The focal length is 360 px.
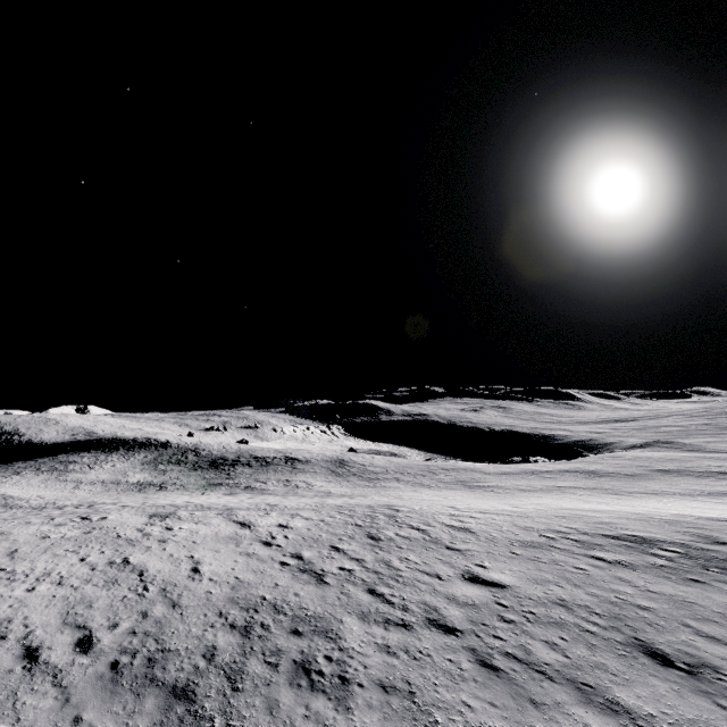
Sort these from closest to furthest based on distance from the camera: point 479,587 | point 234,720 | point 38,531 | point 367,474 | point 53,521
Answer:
1. point 234,720
2. point 479,587
3. point 38,531
4. point 53,521
5. point 367,474

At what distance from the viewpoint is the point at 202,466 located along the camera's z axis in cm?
6272

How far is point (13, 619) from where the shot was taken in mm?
9570

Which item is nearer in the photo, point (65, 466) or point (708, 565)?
point (708, 565)

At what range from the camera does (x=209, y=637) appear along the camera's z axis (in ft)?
29.6

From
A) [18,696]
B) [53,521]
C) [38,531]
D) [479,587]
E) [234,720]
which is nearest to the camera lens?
[234,720]

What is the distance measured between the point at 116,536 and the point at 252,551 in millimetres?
6695

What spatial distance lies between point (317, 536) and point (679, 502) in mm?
31668

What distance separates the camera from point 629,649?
8734 mm

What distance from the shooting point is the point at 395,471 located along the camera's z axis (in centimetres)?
5678

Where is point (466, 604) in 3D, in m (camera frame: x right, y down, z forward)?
(3.00, 7.03, 10.59)

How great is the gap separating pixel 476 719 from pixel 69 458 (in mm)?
82171

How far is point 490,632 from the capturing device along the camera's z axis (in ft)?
30.7

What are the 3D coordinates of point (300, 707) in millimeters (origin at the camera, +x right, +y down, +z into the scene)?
(-1227, 6687, 7074)

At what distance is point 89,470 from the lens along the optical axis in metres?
57.5

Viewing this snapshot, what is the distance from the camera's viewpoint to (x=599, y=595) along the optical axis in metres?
11.1

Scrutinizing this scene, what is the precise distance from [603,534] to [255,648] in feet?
53.3

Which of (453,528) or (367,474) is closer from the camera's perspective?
(453,528)

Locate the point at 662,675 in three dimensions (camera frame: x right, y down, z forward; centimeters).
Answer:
(652, 679, 791)

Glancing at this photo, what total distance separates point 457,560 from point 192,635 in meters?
9.14

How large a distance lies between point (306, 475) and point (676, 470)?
2057 inches

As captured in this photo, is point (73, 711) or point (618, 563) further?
point (618, 563)

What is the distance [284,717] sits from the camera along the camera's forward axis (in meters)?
6.85
